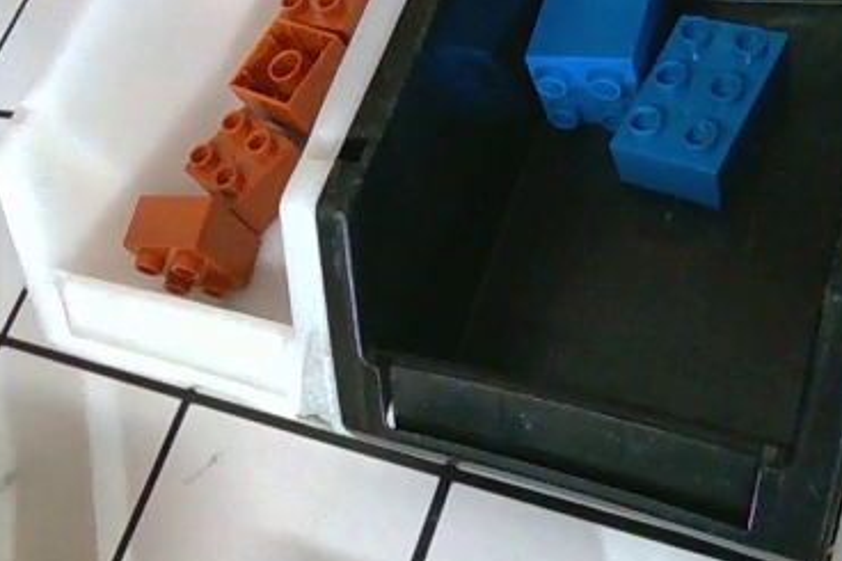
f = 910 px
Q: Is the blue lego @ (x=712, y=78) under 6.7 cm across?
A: Yes.
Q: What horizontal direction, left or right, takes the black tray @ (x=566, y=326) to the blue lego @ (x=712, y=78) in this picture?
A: Right.
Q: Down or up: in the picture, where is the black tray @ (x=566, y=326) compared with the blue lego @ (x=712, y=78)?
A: Down.
